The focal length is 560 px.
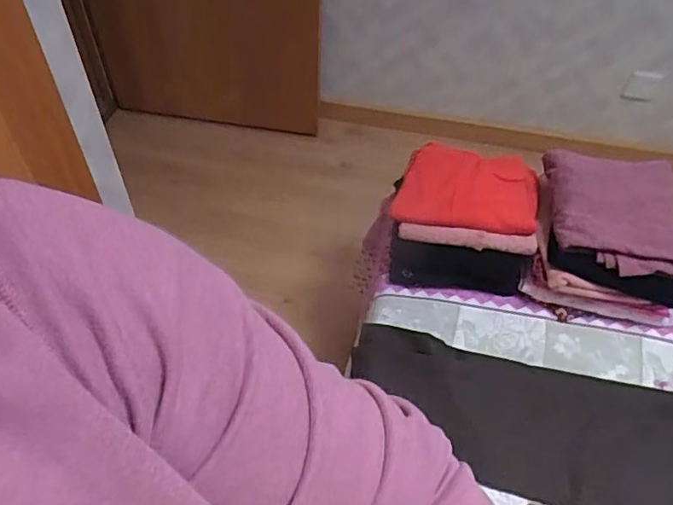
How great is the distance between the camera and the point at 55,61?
91.2cm

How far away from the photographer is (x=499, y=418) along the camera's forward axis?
889mm

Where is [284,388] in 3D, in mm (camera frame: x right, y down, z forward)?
(-21, 55, 224)

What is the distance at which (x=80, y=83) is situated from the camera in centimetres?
94.6

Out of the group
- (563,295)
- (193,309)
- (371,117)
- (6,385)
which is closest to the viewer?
(6,385)

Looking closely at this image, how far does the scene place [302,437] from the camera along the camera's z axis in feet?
0.726

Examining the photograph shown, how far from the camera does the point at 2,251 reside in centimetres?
15.0

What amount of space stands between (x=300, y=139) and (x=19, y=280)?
200.5 centimetres

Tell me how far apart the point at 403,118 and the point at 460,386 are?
1375 millimetres

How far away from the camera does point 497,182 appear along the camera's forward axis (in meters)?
1.028

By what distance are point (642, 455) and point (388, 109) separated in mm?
1493

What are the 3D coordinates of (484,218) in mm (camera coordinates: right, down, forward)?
(247, -57, 961)

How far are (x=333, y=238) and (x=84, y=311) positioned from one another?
157.5cm

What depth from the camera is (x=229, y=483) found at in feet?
0.658

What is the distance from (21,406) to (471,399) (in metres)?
0.840

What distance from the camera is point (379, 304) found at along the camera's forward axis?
1.015m

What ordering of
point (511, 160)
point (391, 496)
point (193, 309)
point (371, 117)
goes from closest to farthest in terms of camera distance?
1. point (193, 309)
2. point (391, 496)
3. point (511, 160)
4. point (371, 117)

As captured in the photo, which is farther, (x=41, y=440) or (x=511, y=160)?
(x=511, y=160)

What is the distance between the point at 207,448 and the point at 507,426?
0.778 m

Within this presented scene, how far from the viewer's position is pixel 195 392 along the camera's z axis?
18.7cm

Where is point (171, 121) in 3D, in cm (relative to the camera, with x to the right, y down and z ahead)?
(-67.5, -53.7, 224.7)

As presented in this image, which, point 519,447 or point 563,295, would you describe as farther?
point 563,295

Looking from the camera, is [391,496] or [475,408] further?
[475,408]
